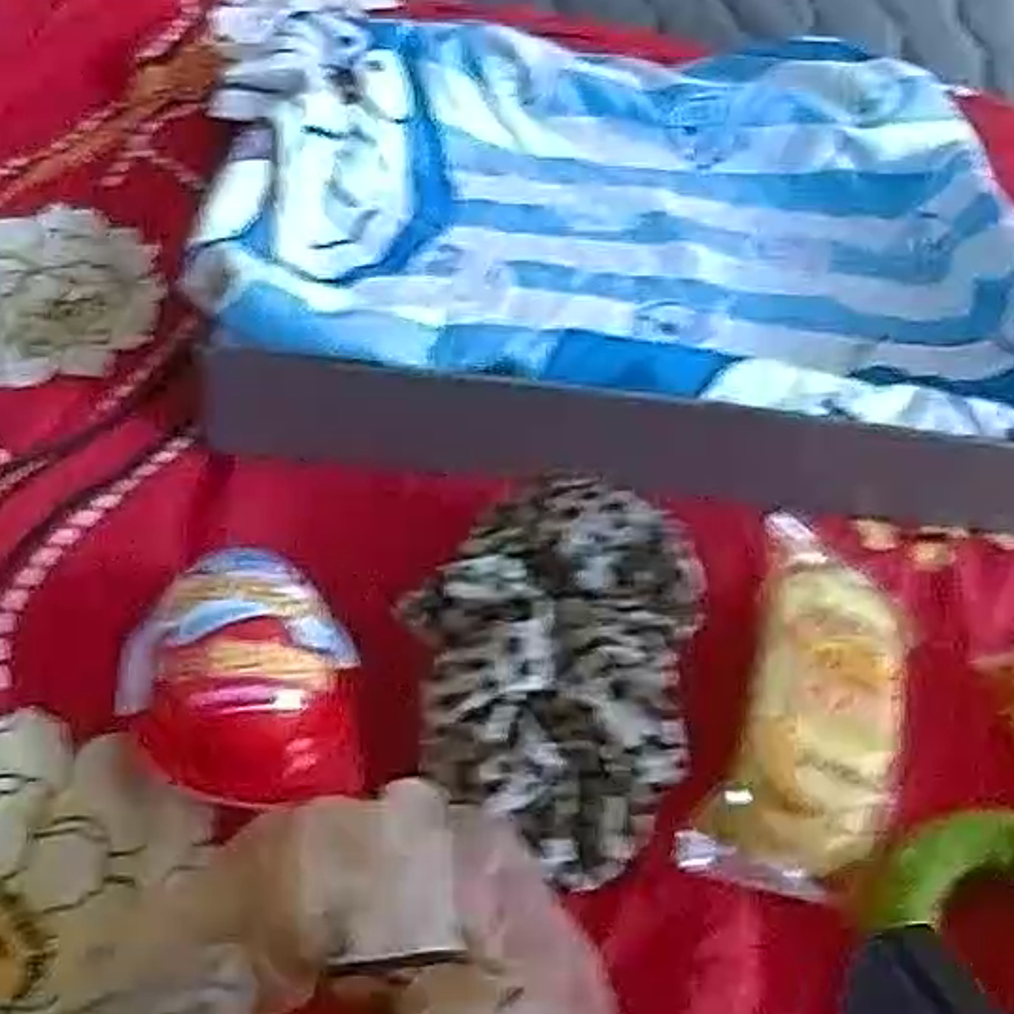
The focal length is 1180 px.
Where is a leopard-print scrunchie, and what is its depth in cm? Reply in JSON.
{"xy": [552, 663], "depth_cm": 28.2}
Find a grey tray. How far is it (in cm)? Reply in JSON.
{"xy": [648, 433], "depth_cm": 33.9}
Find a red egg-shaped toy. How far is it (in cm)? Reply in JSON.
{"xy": [244, 690], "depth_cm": 26.5}
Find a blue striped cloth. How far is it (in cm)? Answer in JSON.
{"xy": [669, 229], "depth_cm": 43.2}
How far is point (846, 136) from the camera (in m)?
0.44
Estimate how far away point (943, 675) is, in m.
0.31
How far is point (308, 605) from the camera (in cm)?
28.3
